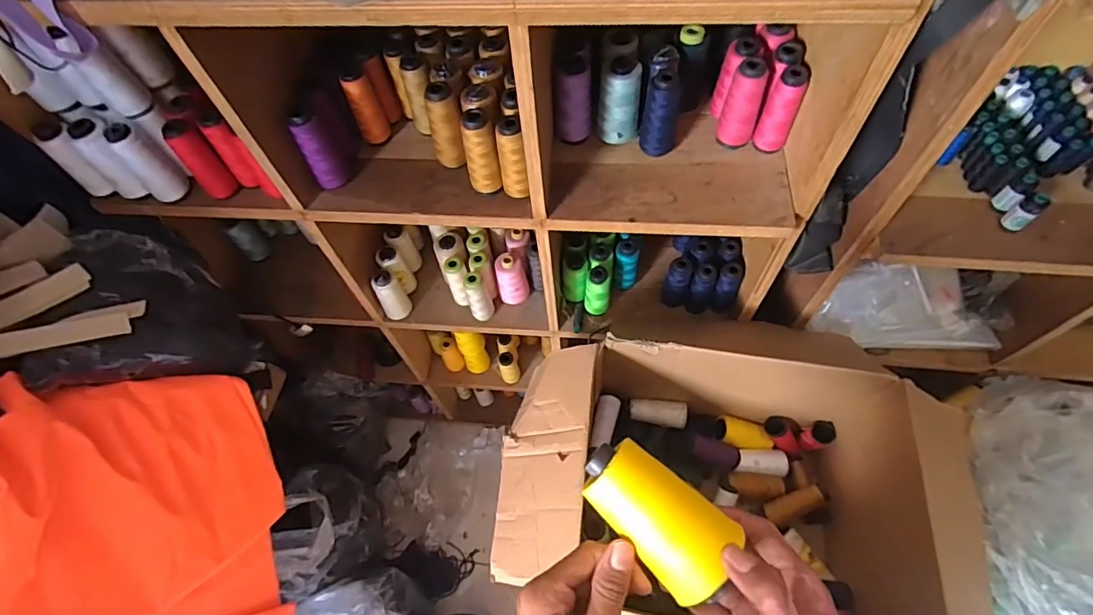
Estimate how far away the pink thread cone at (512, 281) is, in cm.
94.7
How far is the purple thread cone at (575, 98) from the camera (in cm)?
69.3
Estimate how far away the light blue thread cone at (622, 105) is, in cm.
69.8
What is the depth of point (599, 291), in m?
0.903
